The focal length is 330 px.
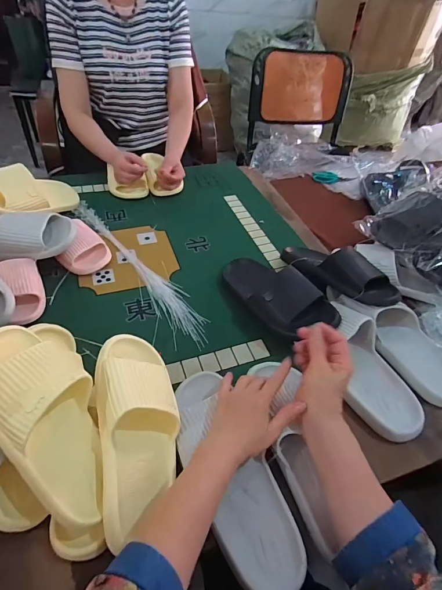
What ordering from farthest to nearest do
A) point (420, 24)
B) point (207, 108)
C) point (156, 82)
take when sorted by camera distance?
point (420, 24)
point (207, 108)
point (156, 82)

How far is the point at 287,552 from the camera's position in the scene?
1.224ft

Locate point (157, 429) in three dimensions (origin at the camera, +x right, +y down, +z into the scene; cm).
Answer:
(-8.6, 18.2, 44.2)

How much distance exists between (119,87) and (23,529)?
1.132m

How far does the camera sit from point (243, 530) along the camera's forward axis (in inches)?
15.23

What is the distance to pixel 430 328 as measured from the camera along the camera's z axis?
0.586 metres

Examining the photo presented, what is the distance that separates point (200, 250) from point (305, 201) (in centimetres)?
43.6

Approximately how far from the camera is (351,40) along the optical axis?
2.246 metres

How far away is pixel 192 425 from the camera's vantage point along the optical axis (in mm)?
446

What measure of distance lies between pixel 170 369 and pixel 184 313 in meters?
0.122

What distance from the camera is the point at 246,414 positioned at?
1.362ft

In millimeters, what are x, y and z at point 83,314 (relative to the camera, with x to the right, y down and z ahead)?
(-266, 38, 633)

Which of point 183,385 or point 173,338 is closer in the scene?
point 183,385

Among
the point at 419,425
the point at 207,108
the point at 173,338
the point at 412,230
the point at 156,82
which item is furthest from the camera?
the point at 207,108

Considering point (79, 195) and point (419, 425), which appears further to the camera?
point (79, 195)

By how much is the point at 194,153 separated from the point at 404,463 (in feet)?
4.109

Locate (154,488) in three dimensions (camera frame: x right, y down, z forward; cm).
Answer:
(-8.1, 23.6, 40.0)

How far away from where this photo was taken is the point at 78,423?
403mm

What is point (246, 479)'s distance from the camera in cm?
42.0

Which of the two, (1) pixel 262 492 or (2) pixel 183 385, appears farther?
(2) pixel 183 385

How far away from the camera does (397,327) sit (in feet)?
2.032

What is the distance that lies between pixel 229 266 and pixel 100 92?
2.582 ft

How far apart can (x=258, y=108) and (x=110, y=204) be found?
992 millimetres
